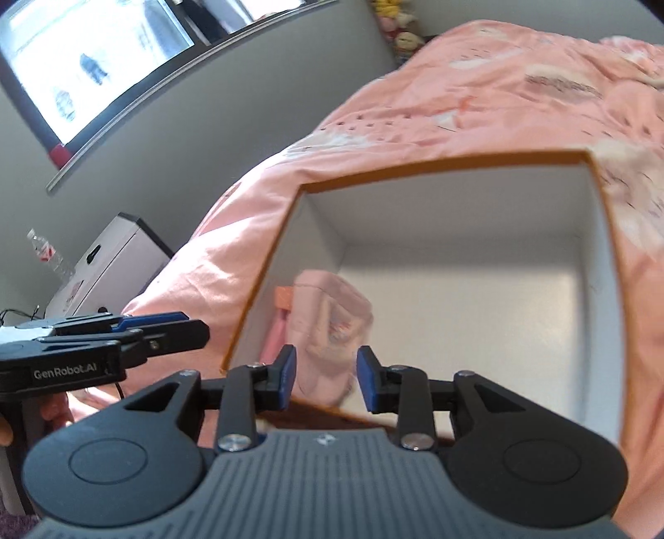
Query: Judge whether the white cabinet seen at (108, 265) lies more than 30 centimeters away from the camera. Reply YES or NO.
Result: YES.
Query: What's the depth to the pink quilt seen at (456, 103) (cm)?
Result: The depth is 49.8 centimeters.
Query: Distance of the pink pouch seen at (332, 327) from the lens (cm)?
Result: About 28.8 centimeters.
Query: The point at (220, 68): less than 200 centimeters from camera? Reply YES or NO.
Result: YES.
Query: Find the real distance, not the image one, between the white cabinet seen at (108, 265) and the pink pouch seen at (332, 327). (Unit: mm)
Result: It's about 672 millimeters.
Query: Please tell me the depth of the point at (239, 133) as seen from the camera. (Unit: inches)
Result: Close to 53.1 inches.
